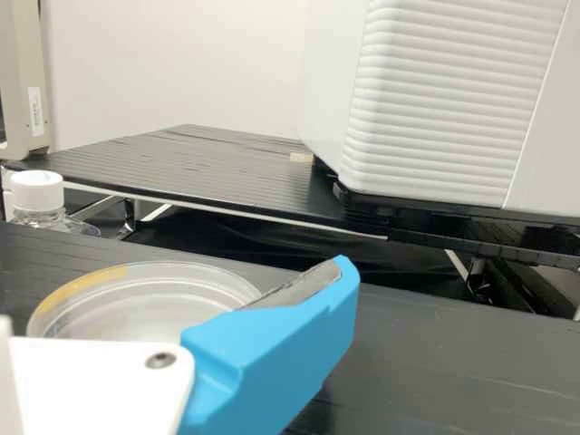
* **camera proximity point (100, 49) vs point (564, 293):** point (564, 293)
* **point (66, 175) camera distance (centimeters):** 41.6
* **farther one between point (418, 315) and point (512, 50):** point (512, 50)
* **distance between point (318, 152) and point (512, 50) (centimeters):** 22.5
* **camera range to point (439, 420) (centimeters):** 15.1
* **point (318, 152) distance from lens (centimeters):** 46.6
